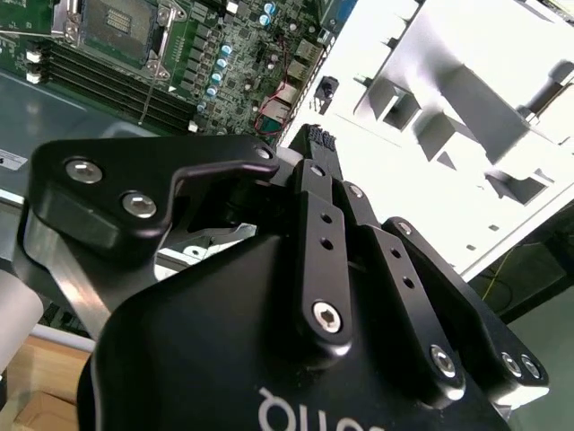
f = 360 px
Pixel (x=547, y=296) is at a depth of 66 in.
Pixel (x=94, y=220) is at a depth of 3 in.
Pixel (x=52, y=360) is at a depth of 39 in.
Pixel (x=169, y=147) is at a depth of 4 in.
Pixel (x=481, y=98) is at a depth of 11 in.
Pixel (x=142, y=245) is at a depth of 3 in.
The distance from the camera to pixel (x=247, y=297) is 3 in.
